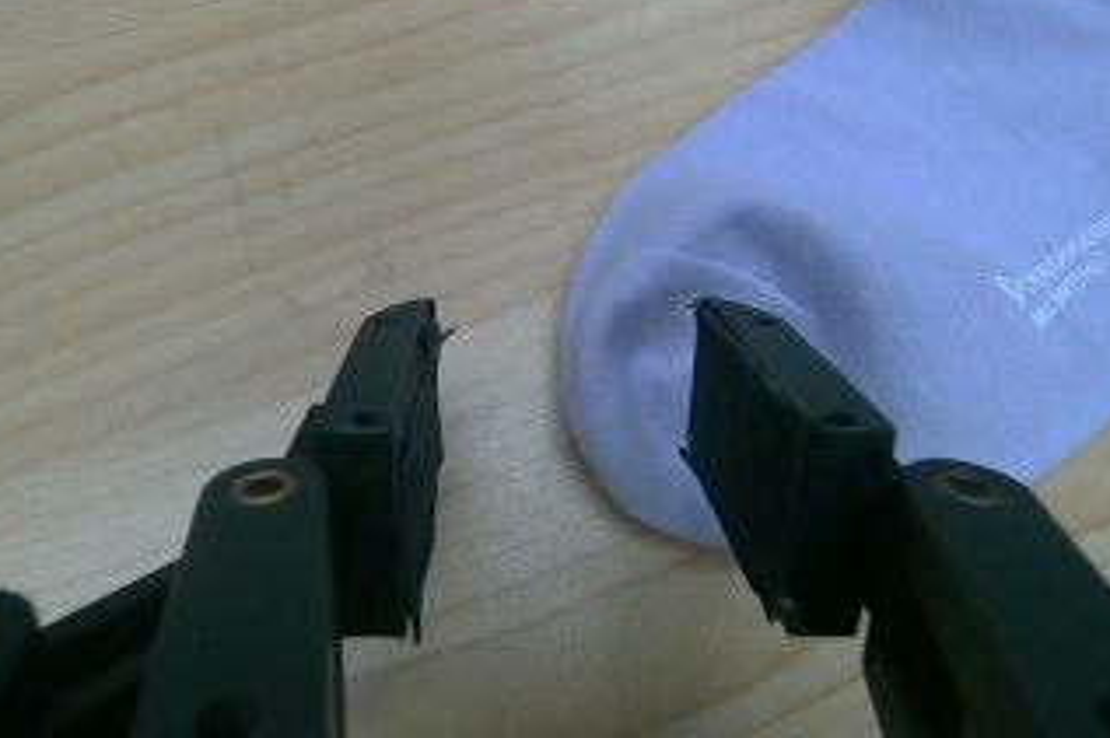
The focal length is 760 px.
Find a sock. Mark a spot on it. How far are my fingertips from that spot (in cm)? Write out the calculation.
Where the fingertips would meet: pixel (551, 369), depth ≈ 11.4 cm
Sock: pixel (947, 194), depth ≈ 14.0 cm
Forward = object depth - fingertip depth = 14.0 - 11.4 = 2.6 cm
Right of the fingertips ≈ 7.5 cm
Down from the fingertips ≈ -3.1 cm
Straight-line distance = sqrt(forward^2 + right^2 + down^2) = sqrt(2.6^2 + 7.5^2 + (-3.1)^2) = 8.5 cm
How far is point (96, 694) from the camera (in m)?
0.061
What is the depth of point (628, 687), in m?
0.108
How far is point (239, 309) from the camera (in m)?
0.130
